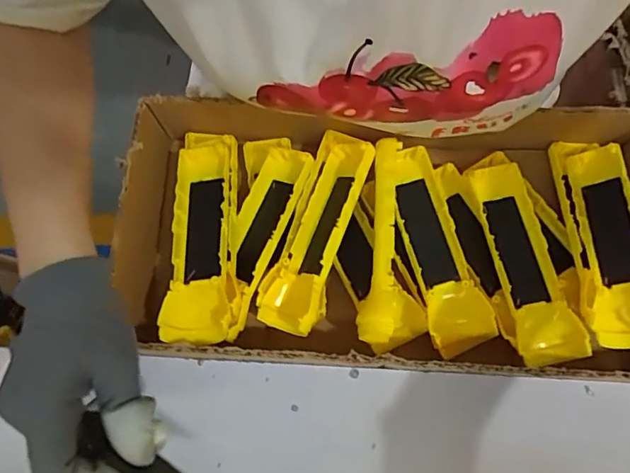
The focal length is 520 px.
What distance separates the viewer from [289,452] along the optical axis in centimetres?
38.4

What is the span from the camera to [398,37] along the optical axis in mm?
266

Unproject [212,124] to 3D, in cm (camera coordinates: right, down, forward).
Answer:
(-8.9, -9.7, 45.3)

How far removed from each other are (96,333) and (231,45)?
0.181 meters

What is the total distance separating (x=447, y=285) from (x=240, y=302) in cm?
16.9

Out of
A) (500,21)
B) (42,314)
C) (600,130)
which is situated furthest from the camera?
(600,130)

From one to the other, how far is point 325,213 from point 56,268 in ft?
0.702

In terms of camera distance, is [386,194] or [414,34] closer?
[414,34]

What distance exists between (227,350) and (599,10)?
300 mm

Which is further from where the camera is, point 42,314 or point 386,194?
point 386,194

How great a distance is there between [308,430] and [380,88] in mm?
249

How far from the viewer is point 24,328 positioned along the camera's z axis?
30.1 centimetres

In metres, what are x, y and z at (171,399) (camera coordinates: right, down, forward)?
(-0.106, 0.121, 0.390)

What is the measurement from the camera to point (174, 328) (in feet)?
1.246

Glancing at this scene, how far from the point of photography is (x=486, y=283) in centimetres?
44.3

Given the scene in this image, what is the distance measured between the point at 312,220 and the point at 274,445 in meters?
0.178

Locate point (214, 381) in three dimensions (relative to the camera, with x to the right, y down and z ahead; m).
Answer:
(-0.076, 0.109, 0.396)

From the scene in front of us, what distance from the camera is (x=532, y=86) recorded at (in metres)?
0.305

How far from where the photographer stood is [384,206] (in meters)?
0.413

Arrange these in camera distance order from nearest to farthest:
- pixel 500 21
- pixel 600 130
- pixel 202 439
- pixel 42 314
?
pixel 500 21 → pixel 42 314 → pixel 202 439 → pixel 600 130

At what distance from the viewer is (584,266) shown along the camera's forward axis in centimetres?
41.4

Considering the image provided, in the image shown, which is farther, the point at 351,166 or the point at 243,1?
the point at 351,166

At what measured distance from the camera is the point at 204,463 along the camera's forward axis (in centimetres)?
37.9
